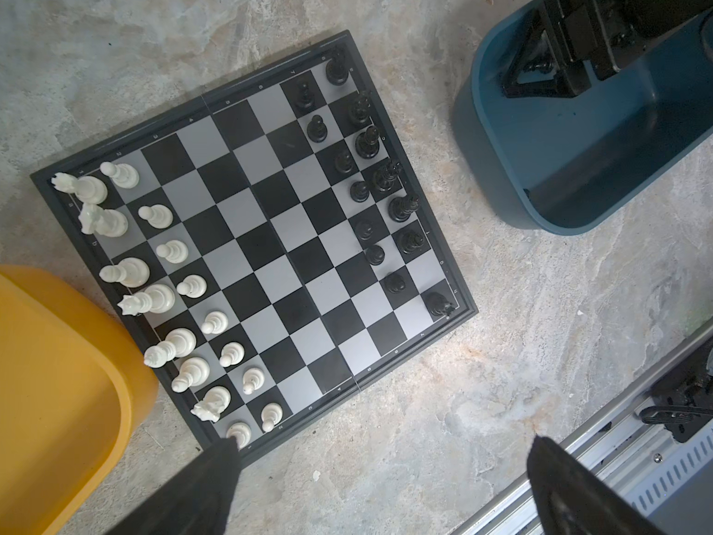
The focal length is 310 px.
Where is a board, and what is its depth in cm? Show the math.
Position in the image: (268, 249)
Endpoints: (125, 326), (420, 188)
Size in the image = sqrt((420 - 125)**2 + (326 - 188)**2) = 326 px
Actual size ~ 24.8 cm
Depth = focal length * actual size / size in the image = 310 * 24.8 / 326 = 23.6 cm
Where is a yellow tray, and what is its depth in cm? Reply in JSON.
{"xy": [28, 388], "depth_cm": 23.3}
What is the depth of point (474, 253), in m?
0.305
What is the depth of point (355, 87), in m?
0.254
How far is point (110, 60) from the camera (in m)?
0.237
